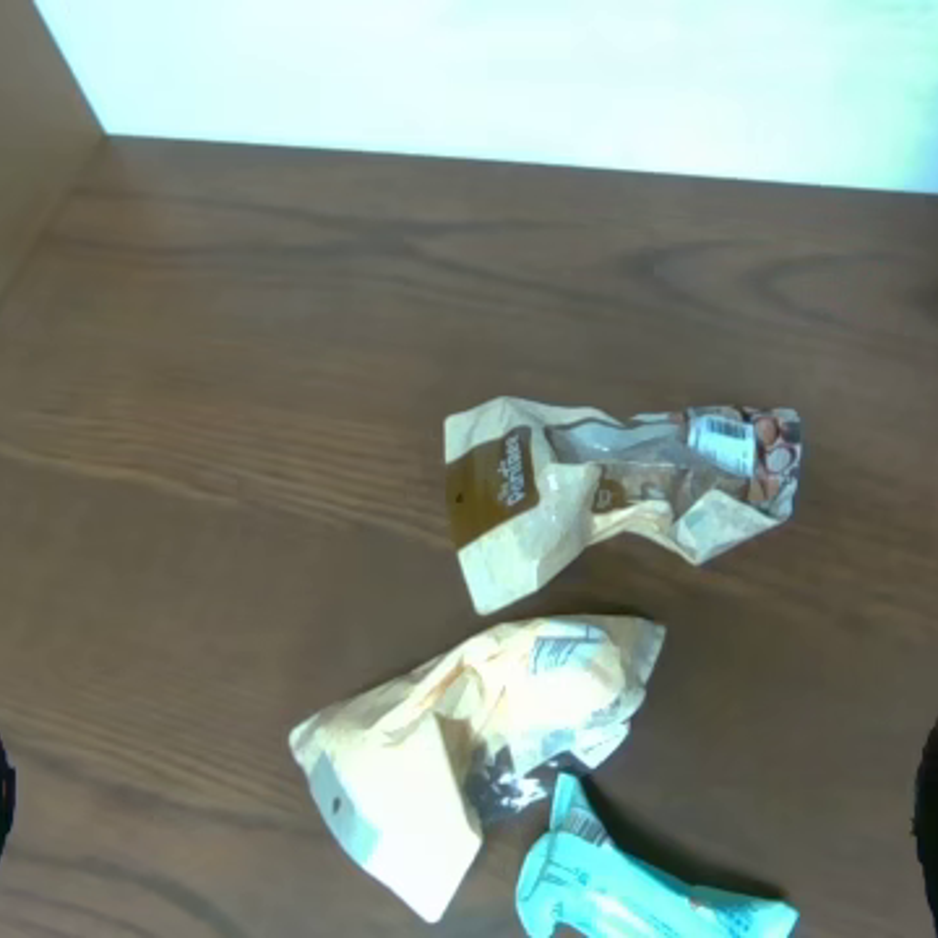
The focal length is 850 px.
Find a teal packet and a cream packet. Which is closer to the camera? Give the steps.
Teal packet: at (592, 889), depth ≈ 39.2 cm
Cream packet: at (569, 478), depth ≈ 48.4 cm
Compare the depths: 39.2 < 48.4
Closer: teal packet
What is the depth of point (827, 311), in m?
0.583
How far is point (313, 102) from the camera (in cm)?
71.9
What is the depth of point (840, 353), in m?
0.565
